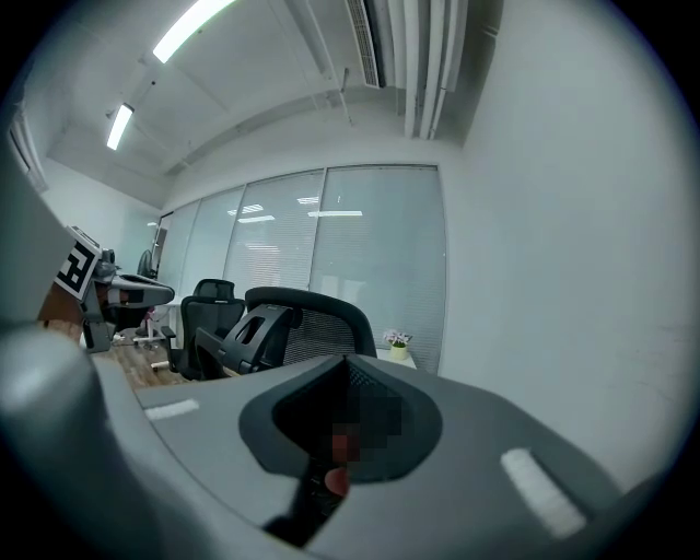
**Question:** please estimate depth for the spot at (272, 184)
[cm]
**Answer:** roughly 161.4 centimetres

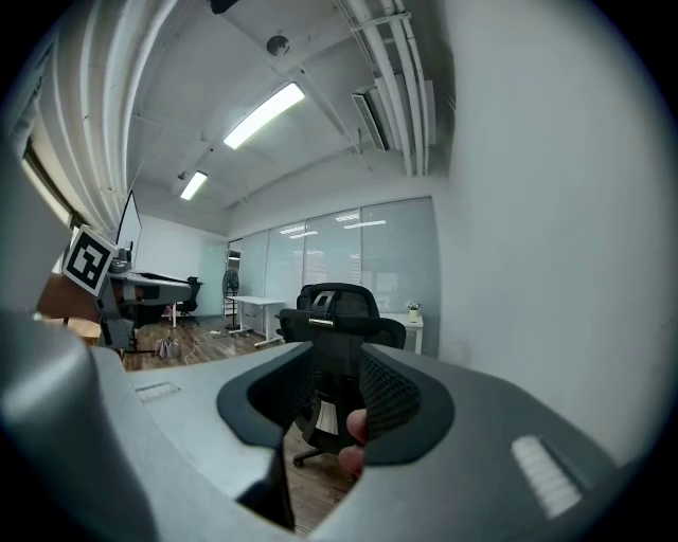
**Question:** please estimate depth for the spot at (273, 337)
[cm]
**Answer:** roughly 290.5 centimetres

